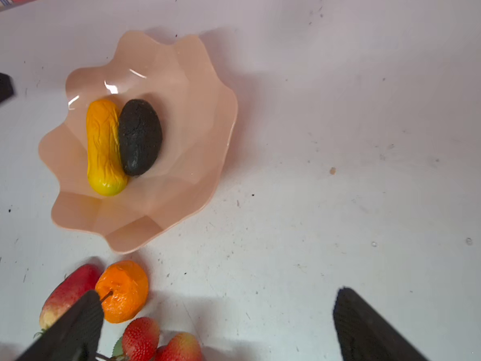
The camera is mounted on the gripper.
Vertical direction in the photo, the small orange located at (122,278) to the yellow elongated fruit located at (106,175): up.
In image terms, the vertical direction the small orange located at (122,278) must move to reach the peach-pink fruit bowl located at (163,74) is up.
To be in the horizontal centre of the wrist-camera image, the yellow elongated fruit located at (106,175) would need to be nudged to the right.
